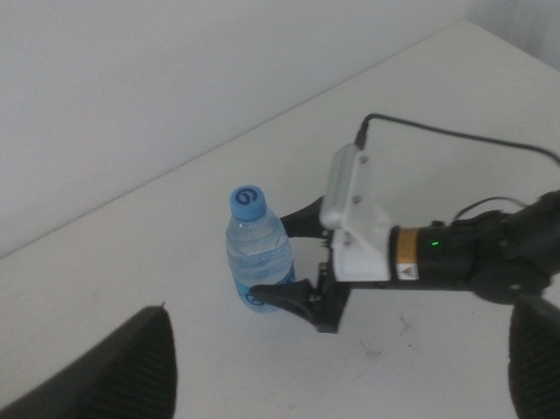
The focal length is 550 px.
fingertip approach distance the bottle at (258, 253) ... 369 mm
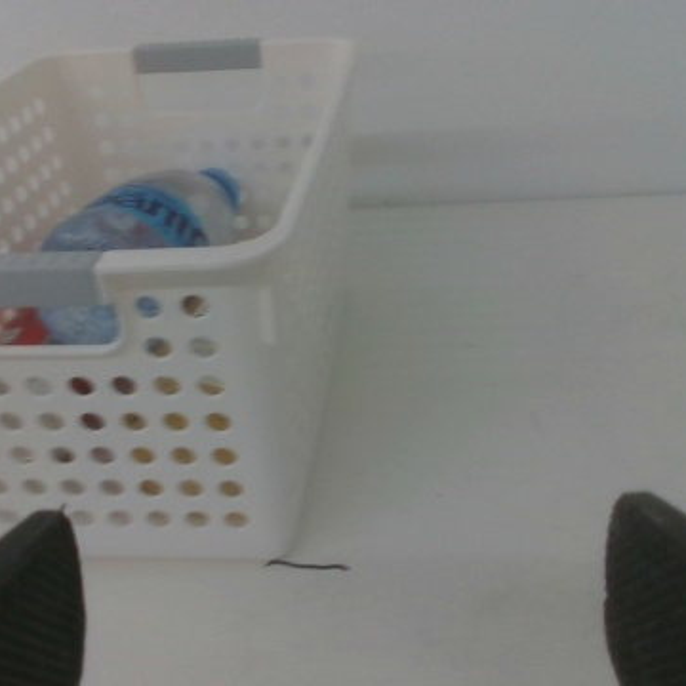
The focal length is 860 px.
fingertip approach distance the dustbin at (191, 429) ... 163 mm
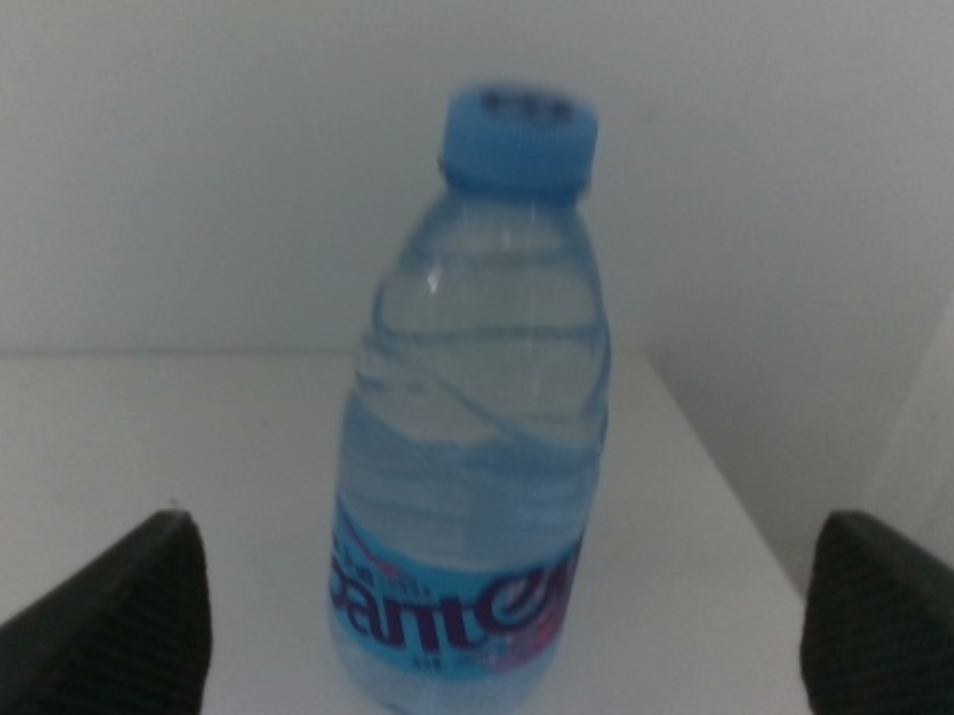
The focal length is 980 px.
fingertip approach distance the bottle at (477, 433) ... 80 mm
